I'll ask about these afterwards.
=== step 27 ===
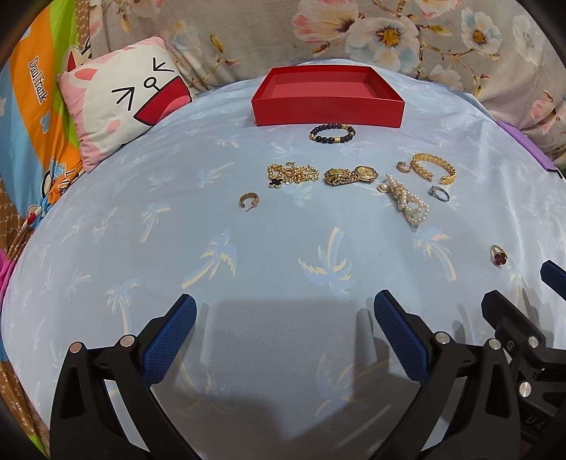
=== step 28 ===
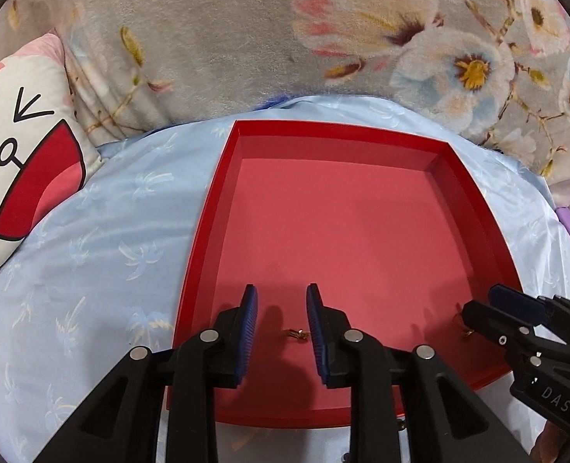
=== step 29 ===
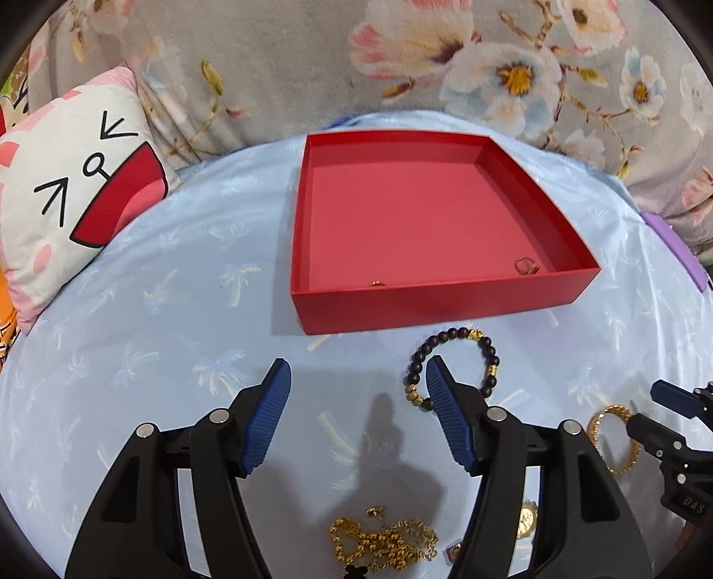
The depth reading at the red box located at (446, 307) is 6.7 in.
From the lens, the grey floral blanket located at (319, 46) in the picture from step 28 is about 9.0 in away.
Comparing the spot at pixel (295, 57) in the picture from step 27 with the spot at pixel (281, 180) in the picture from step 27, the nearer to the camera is the spot at pixel (281, 180) in the picture from step 27.
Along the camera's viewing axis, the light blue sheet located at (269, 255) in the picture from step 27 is 6.2 in out.
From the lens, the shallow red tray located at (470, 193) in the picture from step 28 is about 7.5 in away.
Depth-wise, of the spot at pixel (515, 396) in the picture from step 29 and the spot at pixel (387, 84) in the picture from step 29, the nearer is the spot at pixel (515, 396) in the picture from step 29.
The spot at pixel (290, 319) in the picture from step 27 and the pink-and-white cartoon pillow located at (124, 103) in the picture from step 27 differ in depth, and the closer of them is the spot at pixel (290, 319) in the picture from step 27.
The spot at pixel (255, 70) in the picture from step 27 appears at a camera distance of 20.3 in.
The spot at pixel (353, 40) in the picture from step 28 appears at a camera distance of 8.4 in.
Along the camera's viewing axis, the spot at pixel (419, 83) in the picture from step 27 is 15.7 in out.
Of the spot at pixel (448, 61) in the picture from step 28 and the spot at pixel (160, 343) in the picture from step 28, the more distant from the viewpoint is the spot at pixel (448, 61) in the picture from step 28.
